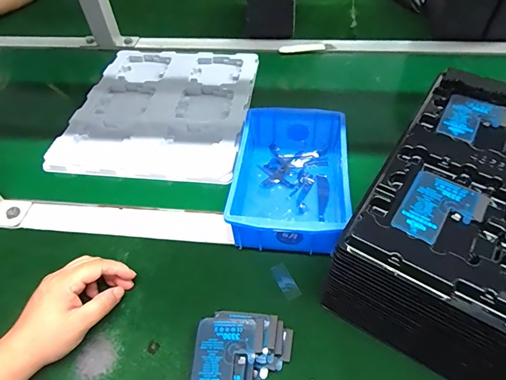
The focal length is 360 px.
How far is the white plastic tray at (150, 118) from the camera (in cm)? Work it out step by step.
Edges: (52, 142), (236, 154)
Actual span ~ 30.6 cm
Span in the image = sqrt((236 - 52)**2 + (154 - 142)**2) = 184 px
Depth = focal length * actual span / span in the image = 360 * 30.6 / 184 = 59.9 cm
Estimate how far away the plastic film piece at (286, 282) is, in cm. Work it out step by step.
Edges: (275, 265), (295, 298)
Actual span ~ 4.2 cm
Span in the image = sqrt((295 - 275)**2 + (298 - 265)**2) = 39 px
Depth = focal length * actual span / span in the image = 360 * 4.2 / 39 = 38.8 cm
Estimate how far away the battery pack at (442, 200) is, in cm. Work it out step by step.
Edges: (409, 188), (481, 221)
Actual span ~ 6.7 cm
Span in the image = sqrt((481 - 409)**2 + (221 - 188)**2) = 79 px
Depth = focal length * actual span / span in the image = 360 * 6.7 / 79 = 30.5 cm
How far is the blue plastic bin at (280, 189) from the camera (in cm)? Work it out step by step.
Edges: (287, 107), (287, 251)
Actual span ~ 17.9 cm
Span in the image = 251 - 107 = 144 px
Depth = focal length * actual span / span in the image = 360 * 17.9 / 144 = 44.7 cm
